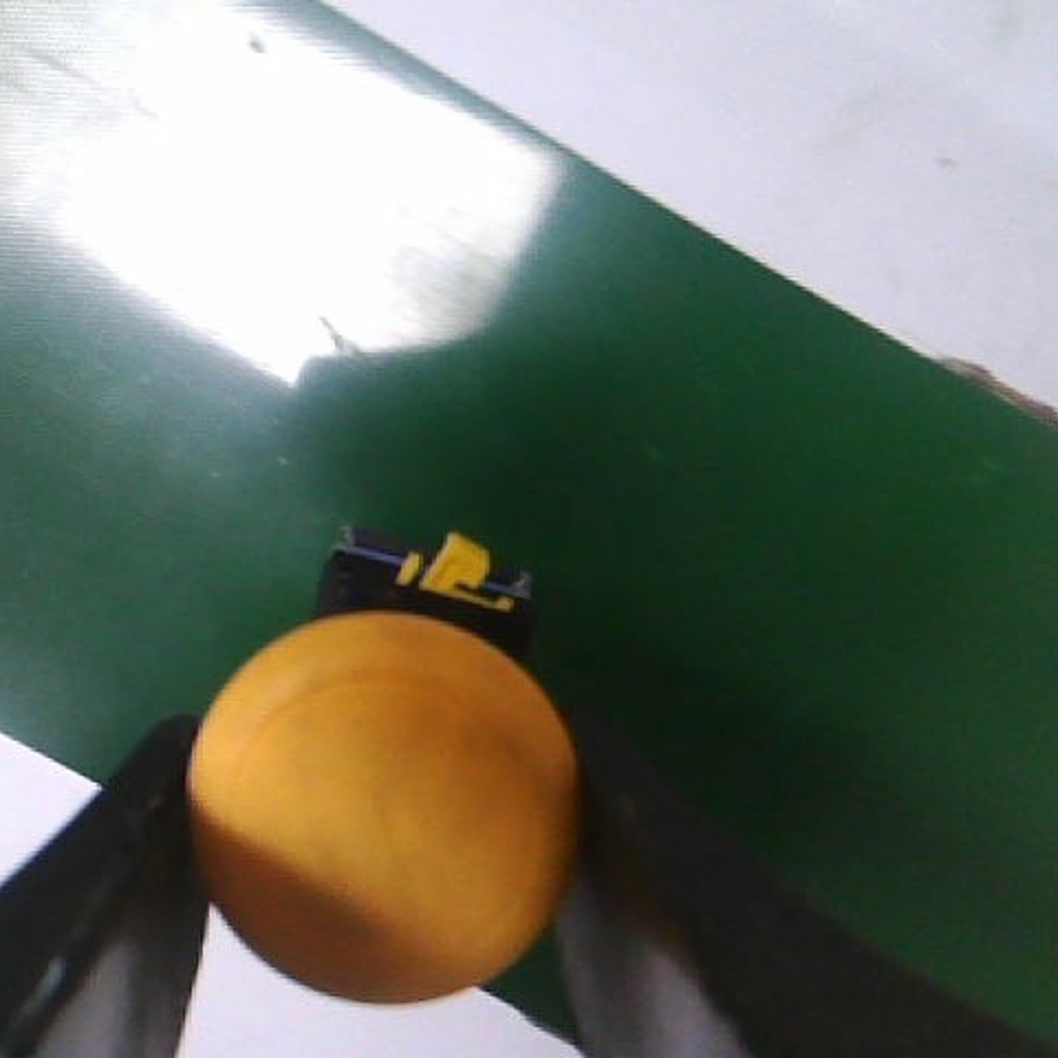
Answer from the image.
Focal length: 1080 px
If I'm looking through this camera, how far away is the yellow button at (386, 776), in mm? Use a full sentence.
The camera is separated from the yellow button at (386, 776) by 91 millimetres.
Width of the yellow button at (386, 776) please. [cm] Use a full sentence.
The width across the yellow button at (386, 776) works out to 3.4 centimetres.
